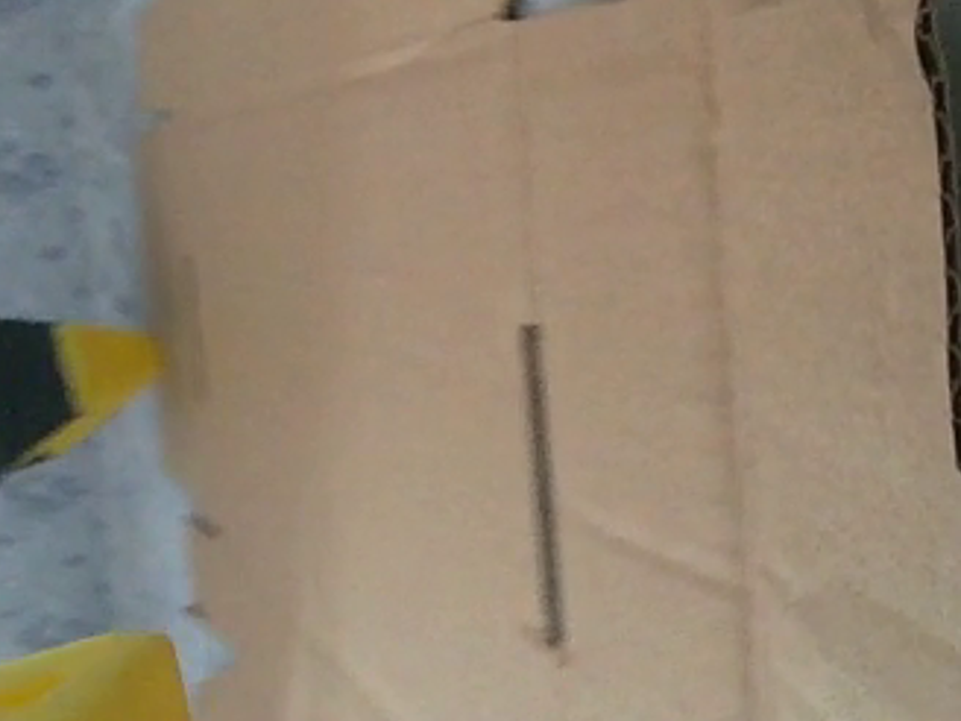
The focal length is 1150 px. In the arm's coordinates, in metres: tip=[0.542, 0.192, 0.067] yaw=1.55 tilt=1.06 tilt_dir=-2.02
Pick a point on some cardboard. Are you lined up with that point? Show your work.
Cardboard: at (602, 564)
Going straight down, the gripper lands at: (934, 579)
Error right in the picture ≈ -0.072 m
Error up in the picture ≈ -0.020 m
Picture right, in the arm's axes = (cos(yaw), sin(yaw)) = (cos(1.55), sin(1.55)) = (0.021, 1.000)
Picture up, in the arm's axes = (-sin(yaw), cos(yaw)) = (-1.000, 0.021)
Move = error right * picture right + error up * picture up = -0.072 * (0.021, 1.000) + (-0.020) * (-1.000, 0.021) = (0.018, -0.072) m
Target = tip + move = (0.542, 0.192) + (0.018, -0.072) = (0.560, 0.120) m
Length of the move = sqrt(0.018^2 + (-0.072)^2) = 0.074 m
Lined up (within 0.02 m)? 0.074 >= 0.02, so no
